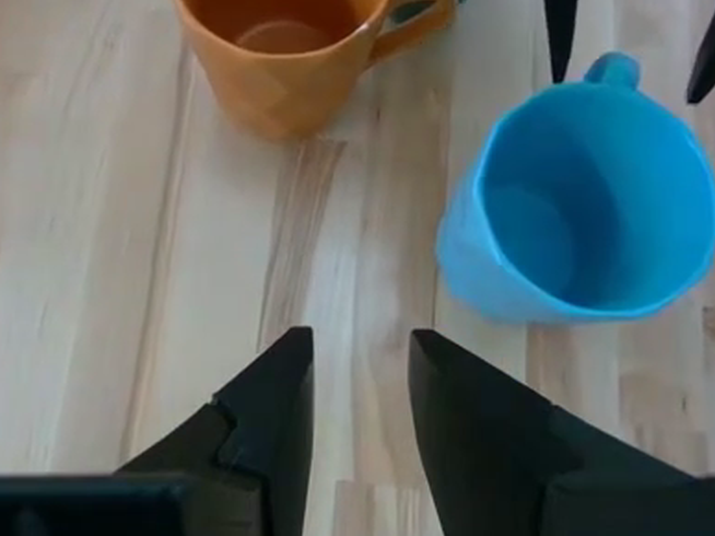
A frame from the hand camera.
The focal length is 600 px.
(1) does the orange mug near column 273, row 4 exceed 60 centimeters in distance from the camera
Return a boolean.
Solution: false
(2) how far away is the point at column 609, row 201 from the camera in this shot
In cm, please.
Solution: 26.5
